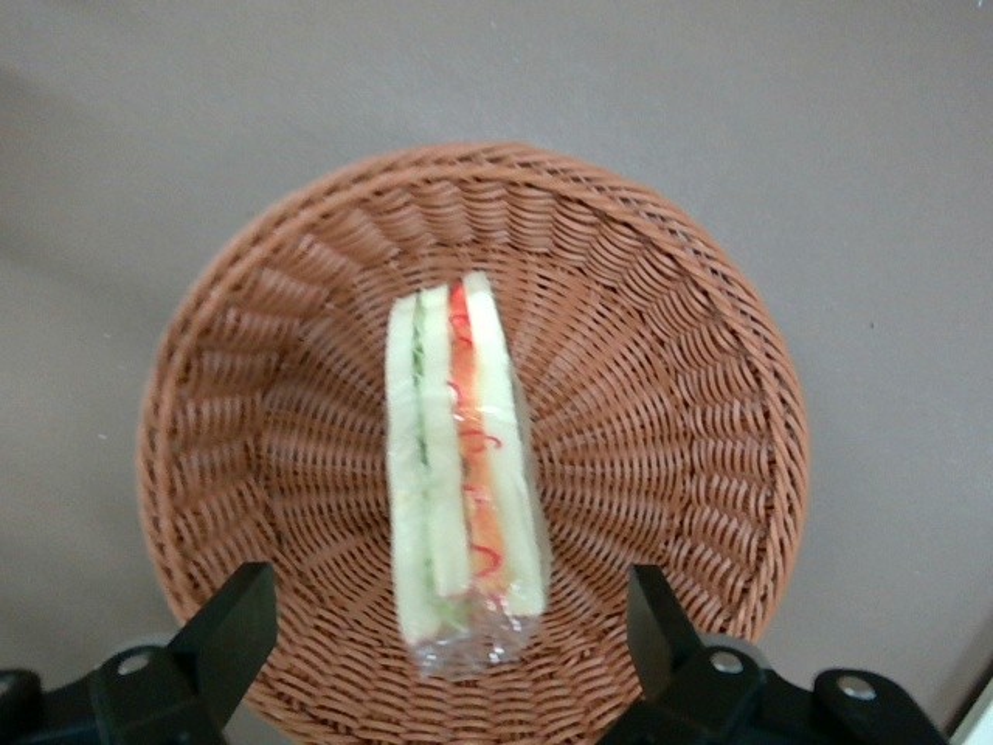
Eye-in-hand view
What's the real length of the sandwich, longest dimension (inches)? Return JSON.
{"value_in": 6.1}
I'm curious how wide the sandwich is. Measure in inches. Return JSON.
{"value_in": 2.1}
